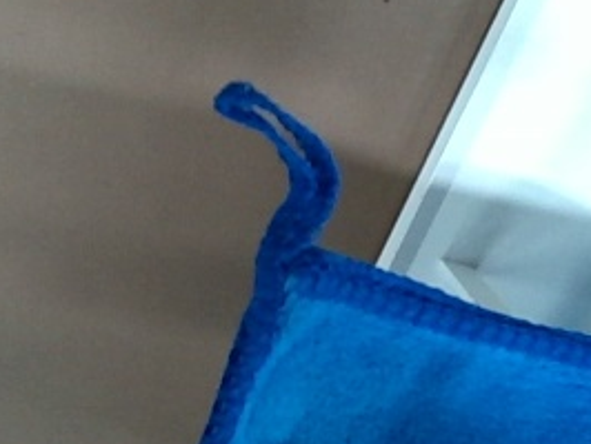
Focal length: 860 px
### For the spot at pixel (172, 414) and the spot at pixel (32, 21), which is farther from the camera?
the spot at pixel (172, 414)

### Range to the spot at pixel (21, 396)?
308 millimetres

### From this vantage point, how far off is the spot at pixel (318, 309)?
156 millimetres

